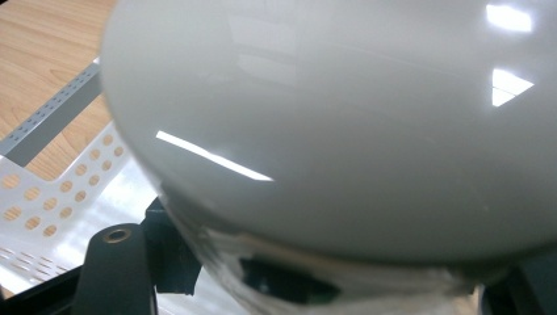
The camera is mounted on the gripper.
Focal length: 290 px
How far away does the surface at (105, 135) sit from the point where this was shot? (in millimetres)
Around 209 millimetres

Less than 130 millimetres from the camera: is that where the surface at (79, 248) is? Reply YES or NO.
NO

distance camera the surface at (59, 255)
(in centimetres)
Around 19.5 centimetres

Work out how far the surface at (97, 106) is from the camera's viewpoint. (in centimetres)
Around 27.2 centimetres

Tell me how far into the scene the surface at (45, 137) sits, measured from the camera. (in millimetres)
Around 171 millimetres

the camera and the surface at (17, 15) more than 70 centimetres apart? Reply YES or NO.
NO

